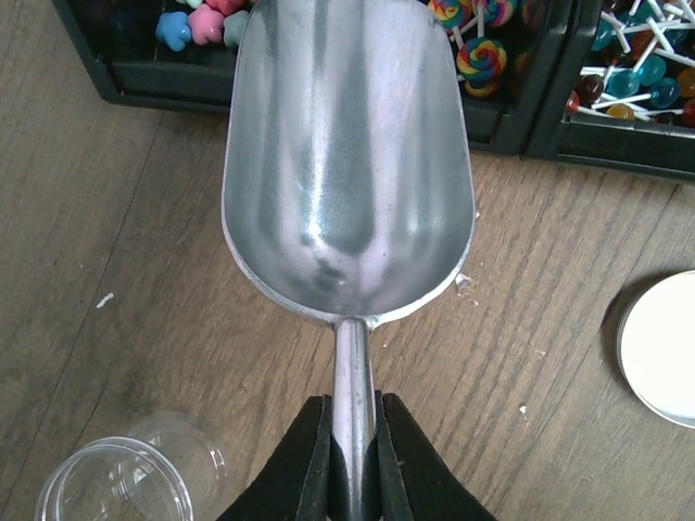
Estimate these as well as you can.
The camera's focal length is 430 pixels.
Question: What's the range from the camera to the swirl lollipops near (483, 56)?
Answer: Around 234 millimetres.

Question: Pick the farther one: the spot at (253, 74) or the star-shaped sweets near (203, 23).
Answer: I'd go with the star-shaped sweets near (203, 23).

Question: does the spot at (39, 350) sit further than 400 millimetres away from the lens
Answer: No

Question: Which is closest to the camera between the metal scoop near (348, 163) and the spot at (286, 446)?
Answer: The spot at (286, 446) is closest.

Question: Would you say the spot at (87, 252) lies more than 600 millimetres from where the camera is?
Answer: No

